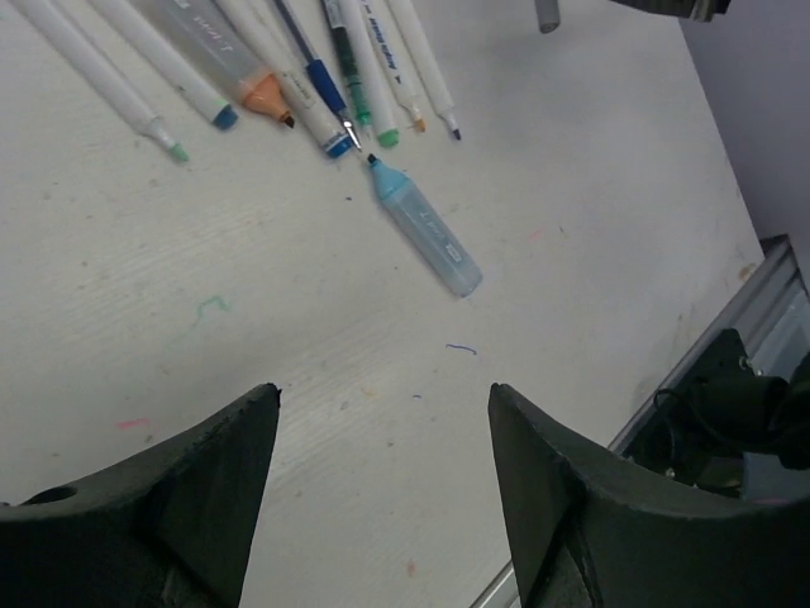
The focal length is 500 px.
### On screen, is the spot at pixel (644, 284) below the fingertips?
No.

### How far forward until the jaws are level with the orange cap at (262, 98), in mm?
164 mm.

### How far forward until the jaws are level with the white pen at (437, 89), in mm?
241 mm.

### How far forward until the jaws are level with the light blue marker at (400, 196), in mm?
158 mm.

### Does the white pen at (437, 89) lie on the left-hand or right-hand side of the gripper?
Right.

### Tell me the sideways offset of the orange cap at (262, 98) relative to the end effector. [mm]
67 mm to the left.

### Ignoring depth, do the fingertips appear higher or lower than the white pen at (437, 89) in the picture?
Lower.

